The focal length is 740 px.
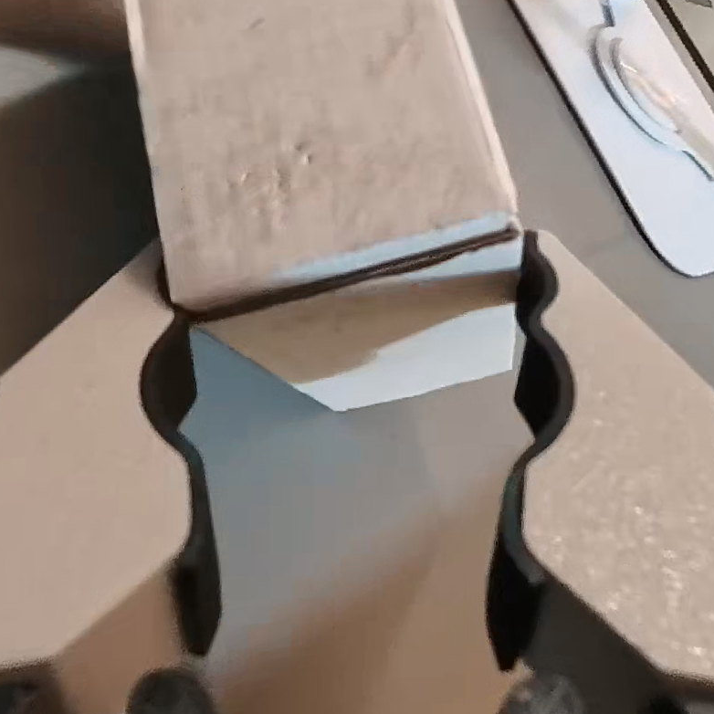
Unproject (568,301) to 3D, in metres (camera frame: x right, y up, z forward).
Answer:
(0.032, 0.009, 0.109)

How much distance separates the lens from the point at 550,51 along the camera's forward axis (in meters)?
0.372

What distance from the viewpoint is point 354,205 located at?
0.105 metres

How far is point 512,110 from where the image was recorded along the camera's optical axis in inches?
13.16

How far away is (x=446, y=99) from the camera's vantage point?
10.5cm

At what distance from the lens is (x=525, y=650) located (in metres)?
0.080

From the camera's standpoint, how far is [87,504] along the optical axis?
0.078m

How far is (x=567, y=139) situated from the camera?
1.161 feet

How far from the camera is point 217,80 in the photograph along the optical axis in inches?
4.43

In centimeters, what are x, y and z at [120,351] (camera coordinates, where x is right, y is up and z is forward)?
(-3.1, 0.2, 9.8)

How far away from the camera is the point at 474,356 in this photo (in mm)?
166

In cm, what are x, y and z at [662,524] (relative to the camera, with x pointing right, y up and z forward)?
(3.1, -1.6, 7.6)
